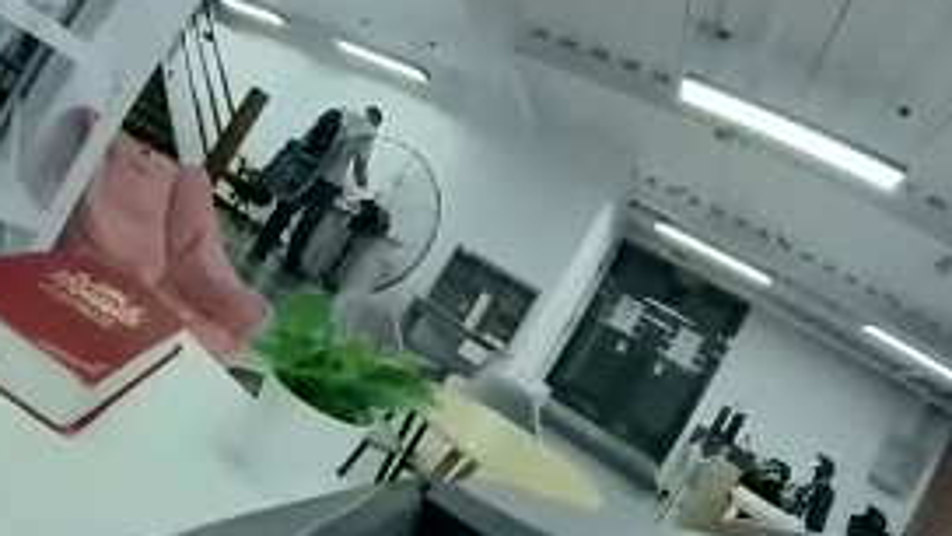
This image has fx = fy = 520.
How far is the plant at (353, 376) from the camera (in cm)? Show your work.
True size ≈ 13.9 cm
Opposite edges: (275, 319), (402, 412)
Size in the image = √((402 - 275)² + (412 - 319)²) = 157 px
Distance from the camera = focal length × true size / size in the image = 520 × 13.9 / 157 = 46.0 cm
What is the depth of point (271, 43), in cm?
569.6
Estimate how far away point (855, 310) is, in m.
3.755
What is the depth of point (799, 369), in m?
4.151
